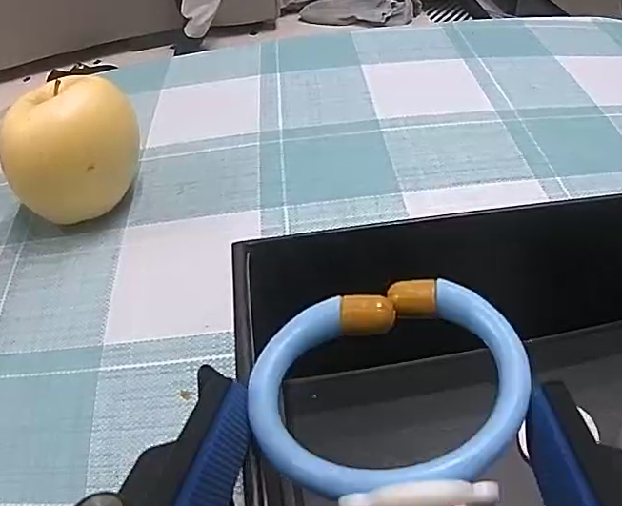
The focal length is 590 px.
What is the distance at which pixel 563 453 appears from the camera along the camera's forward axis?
8.7 cm

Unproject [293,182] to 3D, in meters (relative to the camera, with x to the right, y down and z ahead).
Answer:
(-0.009, -0.037, 0.308)

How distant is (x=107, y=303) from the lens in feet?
0.844

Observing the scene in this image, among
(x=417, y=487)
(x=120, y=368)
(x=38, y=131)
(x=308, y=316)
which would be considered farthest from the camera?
(x=38, y=131)

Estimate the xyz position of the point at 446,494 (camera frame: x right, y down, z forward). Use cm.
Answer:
(2.3, 4.3, 9.5)

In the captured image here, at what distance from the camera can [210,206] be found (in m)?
0.300

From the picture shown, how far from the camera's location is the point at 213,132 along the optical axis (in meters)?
0.351

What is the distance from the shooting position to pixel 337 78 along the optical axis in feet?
1.278

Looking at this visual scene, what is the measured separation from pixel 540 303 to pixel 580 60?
0.280 m

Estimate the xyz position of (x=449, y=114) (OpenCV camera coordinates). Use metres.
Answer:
(0.084, -0.085, 0.346)

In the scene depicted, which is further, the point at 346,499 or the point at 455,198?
the point at 455,198

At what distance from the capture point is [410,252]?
181 mm

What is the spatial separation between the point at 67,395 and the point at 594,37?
18.26 inches

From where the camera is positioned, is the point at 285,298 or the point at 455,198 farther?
the point at 455,198

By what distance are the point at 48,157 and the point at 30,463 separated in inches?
5.36

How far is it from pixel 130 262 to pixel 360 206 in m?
0.117

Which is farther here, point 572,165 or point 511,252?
point 572,165

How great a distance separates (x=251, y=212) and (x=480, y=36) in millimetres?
263

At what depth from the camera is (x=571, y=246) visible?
0.612 feet

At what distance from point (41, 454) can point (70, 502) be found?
0.026 meters

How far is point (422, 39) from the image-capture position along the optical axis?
1.405 feet

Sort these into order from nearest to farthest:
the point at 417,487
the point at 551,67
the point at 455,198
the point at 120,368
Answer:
the point at 417,487, the point at 120,368, the point at 455,198, the point at 551,67

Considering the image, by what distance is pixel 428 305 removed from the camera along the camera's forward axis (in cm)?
13.1
